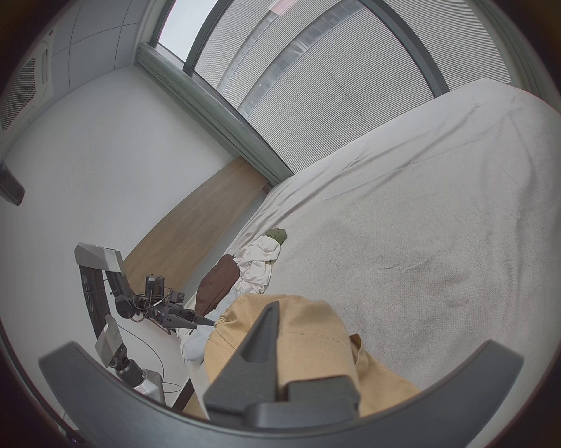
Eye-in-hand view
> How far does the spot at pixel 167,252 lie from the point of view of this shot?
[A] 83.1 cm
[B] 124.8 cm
[A] 83.1 cm
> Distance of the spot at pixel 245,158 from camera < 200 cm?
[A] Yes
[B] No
[A] Yes
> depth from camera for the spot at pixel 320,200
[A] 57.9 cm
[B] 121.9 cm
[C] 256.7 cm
[A] 57.9 cm
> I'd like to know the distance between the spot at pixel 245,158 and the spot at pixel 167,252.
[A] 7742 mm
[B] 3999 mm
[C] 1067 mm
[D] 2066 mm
[C] 1067 mm
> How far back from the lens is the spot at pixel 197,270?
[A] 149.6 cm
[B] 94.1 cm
[B] 94.1 cm
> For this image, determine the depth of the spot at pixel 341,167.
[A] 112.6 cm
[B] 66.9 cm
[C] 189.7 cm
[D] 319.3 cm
[B] 66.9 cm
